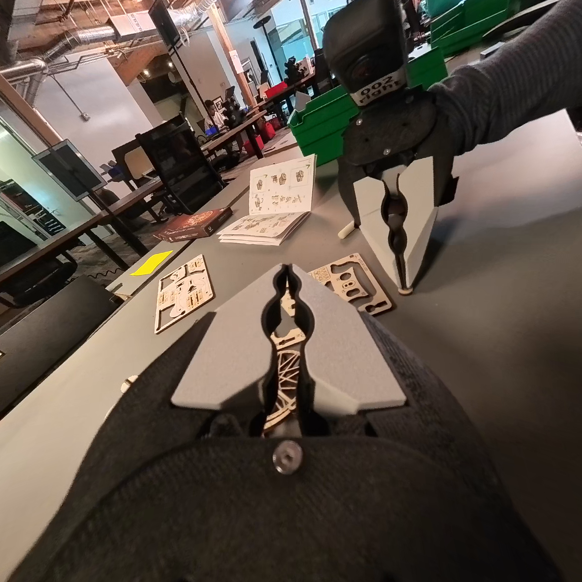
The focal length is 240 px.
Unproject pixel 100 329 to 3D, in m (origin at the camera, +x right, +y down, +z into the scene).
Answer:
(-0.317, 0.065, 0.405)

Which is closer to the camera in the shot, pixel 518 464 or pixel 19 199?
pixel 518 464

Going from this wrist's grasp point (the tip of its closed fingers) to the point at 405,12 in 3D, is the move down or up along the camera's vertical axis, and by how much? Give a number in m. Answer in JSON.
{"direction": "up", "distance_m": 3.243}

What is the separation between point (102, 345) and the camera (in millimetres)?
363

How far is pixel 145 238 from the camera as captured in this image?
149.98 inches

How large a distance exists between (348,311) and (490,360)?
11.3cm

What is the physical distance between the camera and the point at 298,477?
48mm

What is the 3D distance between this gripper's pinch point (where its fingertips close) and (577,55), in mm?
280

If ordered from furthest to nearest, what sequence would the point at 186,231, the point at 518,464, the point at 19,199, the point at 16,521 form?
the point at 19,199 > the point at 186,231 > the point at 16,521 > the point at 518,464

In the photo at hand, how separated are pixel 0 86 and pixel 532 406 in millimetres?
5754

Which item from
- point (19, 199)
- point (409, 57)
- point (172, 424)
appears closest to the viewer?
point (172, 424)

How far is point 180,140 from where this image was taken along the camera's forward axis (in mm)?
1942

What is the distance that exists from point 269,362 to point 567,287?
0.203m

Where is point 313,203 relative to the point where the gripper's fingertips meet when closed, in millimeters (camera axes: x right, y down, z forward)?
(38, -134, 265)

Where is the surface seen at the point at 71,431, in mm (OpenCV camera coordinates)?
(-228, 146, 254)

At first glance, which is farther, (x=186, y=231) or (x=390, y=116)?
(x=186, y=231)

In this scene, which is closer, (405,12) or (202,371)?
(202,371)

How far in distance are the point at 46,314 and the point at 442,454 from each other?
0.629 m

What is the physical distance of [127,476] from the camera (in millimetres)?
50

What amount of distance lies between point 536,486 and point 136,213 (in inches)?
105.36

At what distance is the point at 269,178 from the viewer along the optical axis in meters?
0.454

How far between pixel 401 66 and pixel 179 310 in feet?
1.114

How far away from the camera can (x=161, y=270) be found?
1.663 feet

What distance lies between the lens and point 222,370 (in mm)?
73

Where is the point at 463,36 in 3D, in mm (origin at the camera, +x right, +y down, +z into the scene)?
(544, -801, 770)

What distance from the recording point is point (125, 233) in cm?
220.9

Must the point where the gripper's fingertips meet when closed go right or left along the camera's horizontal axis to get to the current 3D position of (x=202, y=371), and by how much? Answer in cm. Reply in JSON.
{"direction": "left", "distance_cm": 2.6}
